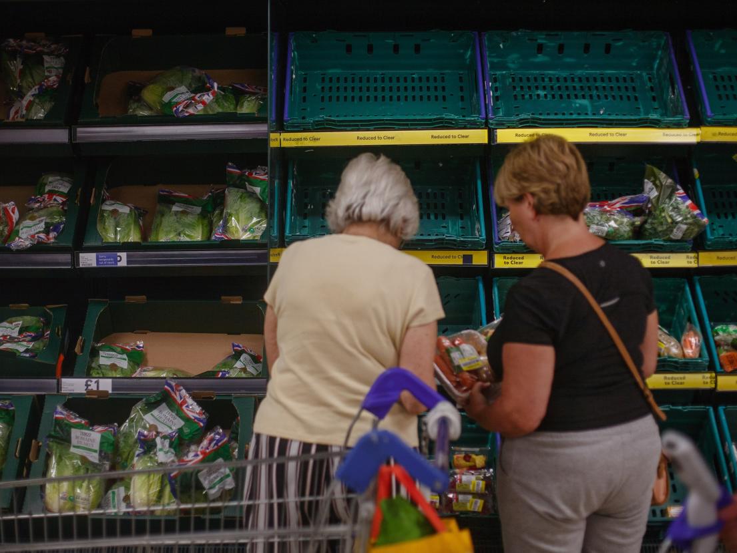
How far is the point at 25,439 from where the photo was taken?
263cm

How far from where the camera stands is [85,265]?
106 inches

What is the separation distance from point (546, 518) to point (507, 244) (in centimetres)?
124

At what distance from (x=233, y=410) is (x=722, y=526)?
212 centimetres

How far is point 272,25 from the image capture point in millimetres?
2839

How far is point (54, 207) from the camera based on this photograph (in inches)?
116

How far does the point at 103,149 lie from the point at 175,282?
73 cm

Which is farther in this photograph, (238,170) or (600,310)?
(238,170)

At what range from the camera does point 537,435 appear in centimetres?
158

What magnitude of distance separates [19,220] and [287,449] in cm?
212

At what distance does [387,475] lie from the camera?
119cm

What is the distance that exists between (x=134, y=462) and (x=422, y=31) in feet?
7.21

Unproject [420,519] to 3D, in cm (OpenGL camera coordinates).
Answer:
(9, -41, -112)

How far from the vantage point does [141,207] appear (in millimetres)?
3110

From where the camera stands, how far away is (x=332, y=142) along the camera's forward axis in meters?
2.58

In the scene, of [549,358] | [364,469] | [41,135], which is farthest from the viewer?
[41,135]

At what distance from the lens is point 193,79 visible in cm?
300

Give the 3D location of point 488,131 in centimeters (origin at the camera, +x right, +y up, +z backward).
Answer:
(47, 57, -259)

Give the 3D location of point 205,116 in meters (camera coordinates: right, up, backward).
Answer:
(-0.65, 0.63, -2.64)

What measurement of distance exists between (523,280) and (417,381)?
45 centimetres

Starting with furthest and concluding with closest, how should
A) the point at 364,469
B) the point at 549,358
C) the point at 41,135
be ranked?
the point at 41,135 → the point at 549,358 → the point at 364,469

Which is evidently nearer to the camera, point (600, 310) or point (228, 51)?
point (600, 310)

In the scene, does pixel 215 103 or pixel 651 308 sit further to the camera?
pixel 215 103
